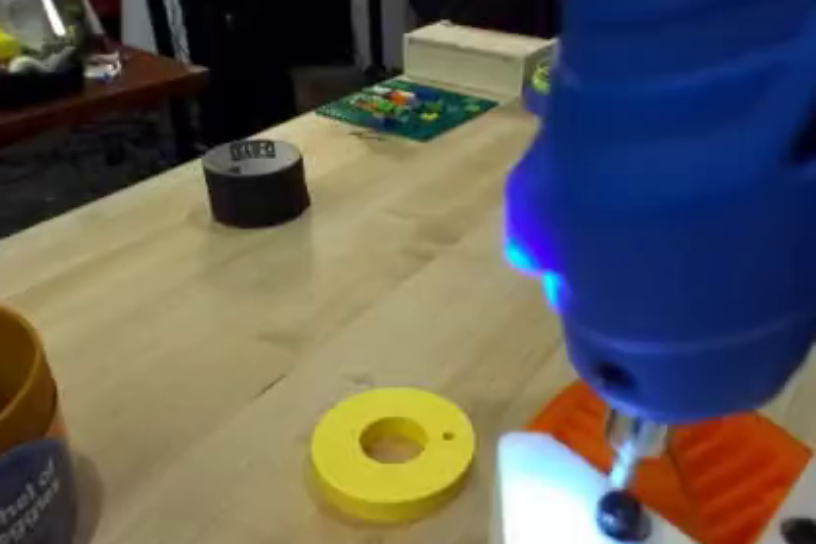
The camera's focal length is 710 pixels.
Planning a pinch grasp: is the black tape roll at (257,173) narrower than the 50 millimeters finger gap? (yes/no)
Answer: no
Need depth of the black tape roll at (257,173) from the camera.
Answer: 607 millimeters
